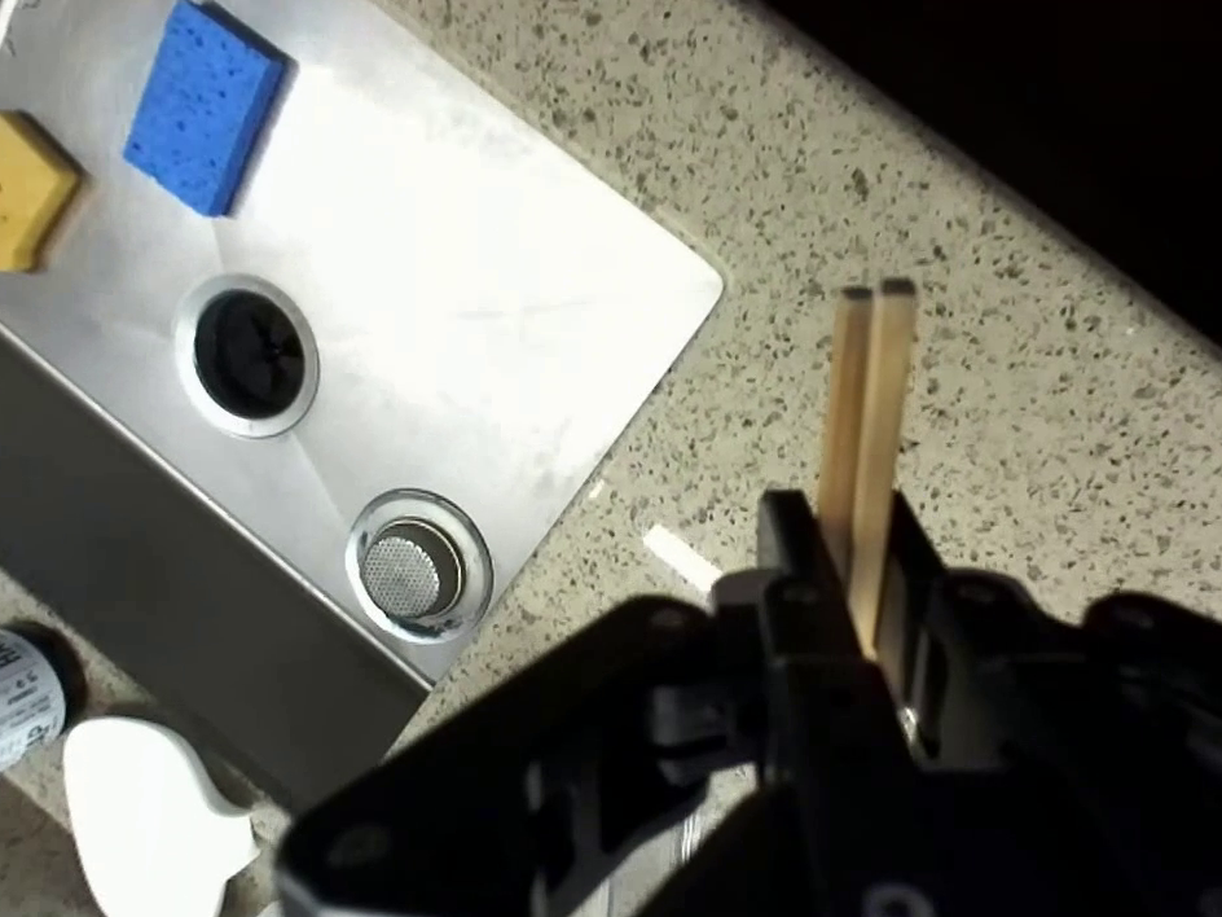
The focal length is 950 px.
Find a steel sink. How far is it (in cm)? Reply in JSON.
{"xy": [457, 259], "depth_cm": 59.2}
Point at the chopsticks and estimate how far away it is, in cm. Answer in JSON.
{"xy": [879, 434], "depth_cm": 15.0}
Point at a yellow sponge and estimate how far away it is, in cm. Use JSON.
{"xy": [4, 192], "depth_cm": 64.2}
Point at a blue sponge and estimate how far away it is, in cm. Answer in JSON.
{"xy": [205, 110], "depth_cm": 59.3}
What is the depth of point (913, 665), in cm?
14.7
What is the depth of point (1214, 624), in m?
0.121
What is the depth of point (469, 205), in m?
0.581
